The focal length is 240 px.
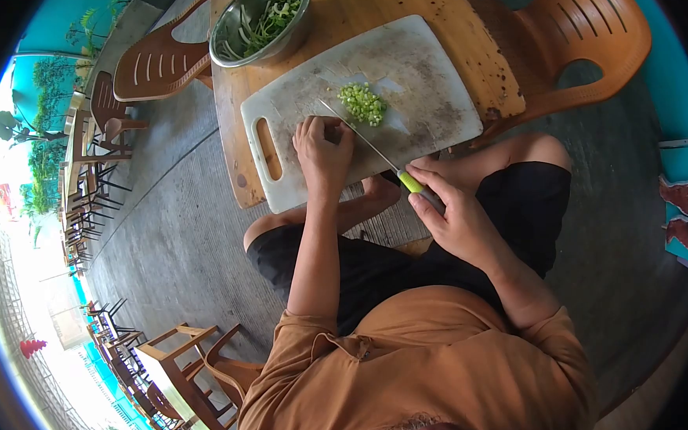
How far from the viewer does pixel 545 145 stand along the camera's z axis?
0.997 feet

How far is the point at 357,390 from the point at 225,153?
0.504 meters

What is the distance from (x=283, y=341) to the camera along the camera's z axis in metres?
0.331

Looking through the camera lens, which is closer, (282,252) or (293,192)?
(293,192)

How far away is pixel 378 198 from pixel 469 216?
47.0cm

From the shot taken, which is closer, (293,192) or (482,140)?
(293,192)

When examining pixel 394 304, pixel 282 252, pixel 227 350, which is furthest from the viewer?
pixel 227 350

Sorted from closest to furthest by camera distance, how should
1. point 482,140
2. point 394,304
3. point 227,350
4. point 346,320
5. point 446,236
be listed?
1. point 446,236
2. point 394,304
3. point 346,320
4. point 482,140
5. point 227,350

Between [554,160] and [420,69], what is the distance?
27.6cm

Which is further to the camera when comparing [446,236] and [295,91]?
[295,91]

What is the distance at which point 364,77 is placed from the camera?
1.164 ft

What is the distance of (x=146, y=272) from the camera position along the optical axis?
1.737 meters

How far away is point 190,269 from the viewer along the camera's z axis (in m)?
1.430

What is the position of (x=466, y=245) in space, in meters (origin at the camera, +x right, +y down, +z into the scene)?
(0.141, 0.035, 0.250)

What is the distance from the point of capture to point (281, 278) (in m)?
0.498

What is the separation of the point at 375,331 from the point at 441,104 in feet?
1.178

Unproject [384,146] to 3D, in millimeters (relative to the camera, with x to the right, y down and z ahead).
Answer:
(63, -107, 362)

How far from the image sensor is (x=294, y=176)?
41.9 centimetres

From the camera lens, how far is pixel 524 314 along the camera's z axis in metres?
0.259

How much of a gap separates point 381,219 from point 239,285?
3.018ft

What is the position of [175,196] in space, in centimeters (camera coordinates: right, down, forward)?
(-118.2, -12.4, 138.7)

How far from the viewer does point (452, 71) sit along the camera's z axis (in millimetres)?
305

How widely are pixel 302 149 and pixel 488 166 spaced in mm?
380
